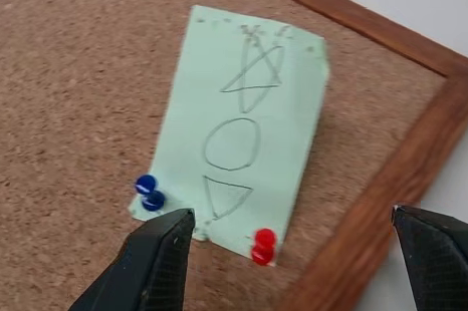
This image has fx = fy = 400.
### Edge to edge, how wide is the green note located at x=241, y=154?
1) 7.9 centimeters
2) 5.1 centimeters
2

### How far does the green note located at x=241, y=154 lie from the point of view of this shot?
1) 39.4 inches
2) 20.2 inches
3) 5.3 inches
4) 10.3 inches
3

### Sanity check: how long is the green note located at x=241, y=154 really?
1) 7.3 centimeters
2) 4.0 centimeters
1

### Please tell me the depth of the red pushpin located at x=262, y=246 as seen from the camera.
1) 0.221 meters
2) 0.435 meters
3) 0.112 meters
3

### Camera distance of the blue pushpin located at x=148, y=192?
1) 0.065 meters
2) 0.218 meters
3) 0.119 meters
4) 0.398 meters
3

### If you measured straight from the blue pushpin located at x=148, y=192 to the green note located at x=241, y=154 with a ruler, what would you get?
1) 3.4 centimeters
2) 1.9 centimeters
1

